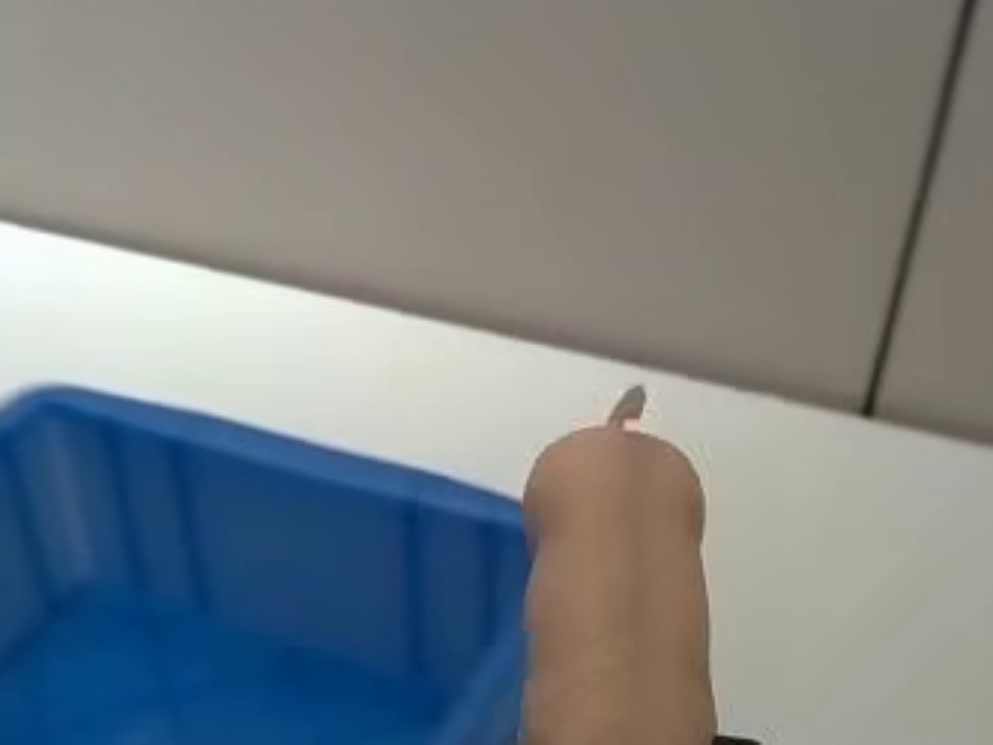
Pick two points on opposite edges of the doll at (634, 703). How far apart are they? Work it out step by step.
Actual size ≈ 2.7 cm
Edge pixels: (523, 715), (714, 696)
Apparent size = √((714 − 523)² + (715 − 696)²) = 192 px
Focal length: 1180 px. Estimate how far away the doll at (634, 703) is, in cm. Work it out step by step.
Depth = focal length × actual size / apparent size = 1180 × 2.7 / 192 = 16.6 cm
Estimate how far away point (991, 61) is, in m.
0.429
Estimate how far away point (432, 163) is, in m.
0.516
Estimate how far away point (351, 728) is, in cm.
34.0
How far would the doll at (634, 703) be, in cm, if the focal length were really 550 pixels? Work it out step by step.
Depth = focal length × actual size / apparent size = 550 × 2.7 / 192 = 7.7 cm
